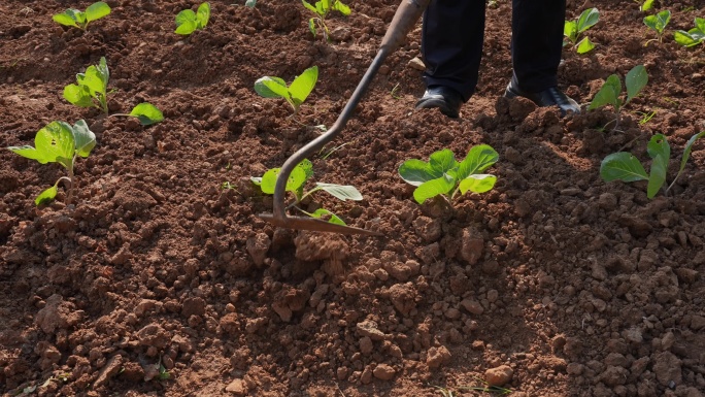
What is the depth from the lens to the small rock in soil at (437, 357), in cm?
205.9
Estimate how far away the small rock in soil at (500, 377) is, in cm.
200.8
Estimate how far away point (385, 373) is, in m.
2.04
